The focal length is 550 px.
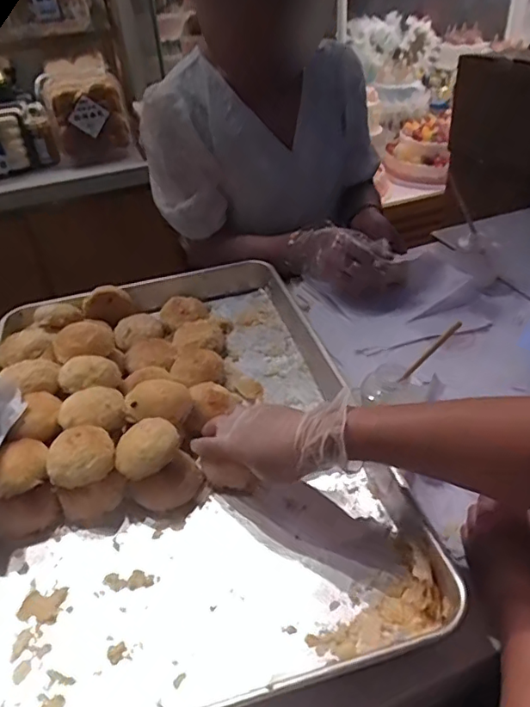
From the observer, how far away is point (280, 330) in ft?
2.476

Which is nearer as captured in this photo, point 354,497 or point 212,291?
point 354,497

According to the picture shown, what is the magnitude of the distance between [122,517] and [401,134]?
1.713 metres

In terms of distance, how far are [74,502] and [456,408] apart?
364mm

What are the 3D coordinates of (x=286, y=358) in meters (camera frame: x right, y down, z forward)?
(0.027, 0.006, 0.705)

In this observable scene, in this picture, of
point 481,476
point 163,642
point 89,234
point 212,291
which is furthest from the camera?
point 89,234

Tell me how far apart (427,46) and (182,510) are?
76.04 inches

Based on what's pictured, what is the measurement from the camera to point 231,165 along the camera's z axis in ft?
2.857

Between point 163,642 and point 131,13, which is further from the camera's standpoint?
point 131,13

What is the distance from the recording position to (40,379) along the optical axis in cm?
62.0

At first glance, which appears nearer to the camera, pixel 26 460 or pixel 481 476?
pixel 481 476

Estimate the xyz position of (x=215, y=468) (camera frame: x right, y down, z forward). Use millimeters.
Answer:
(-50, 117, 555)

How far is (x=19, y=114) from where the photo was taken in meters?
1.434

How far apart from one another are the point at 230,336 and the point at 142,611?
1.271 feet

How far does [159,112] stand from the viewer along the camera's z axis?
82.4 centimetres

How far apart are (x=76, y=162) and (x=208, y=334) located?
980mm

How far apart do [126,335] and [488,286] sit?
1.713ft

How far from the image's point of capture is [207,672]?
1.367 ft

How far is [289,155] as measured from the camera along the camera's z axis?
87.5 cm

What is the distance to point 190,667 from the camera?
42.0 cm

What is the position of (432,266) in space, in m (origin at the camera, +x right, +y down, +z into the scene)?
(0.244, -0.127, 0.795)

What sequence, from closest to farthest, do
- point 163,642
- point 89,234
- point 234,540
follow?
point 163,642
point 234,540
point 89,234

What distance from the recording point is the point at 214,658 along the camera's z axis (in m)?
0.425
